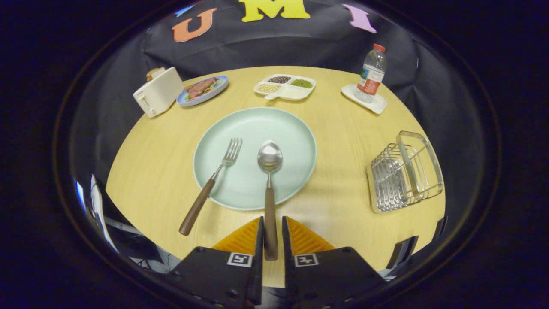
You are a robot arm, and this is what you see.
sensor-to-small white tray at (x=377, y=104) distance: 0.317 metres
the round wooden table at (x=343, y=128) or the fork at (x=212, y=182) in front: The fork
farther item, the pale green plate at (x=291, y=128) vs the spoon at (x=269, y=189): The pale green plate
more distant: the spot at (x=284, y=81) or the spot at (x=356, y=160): The spot at (x=284, y=81)
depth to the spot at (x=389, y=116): 0.297 metres
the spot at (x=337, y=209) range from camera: 0.181 metres
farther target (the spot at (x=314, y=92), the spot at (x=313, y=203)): The spot at (x=314, y=92)
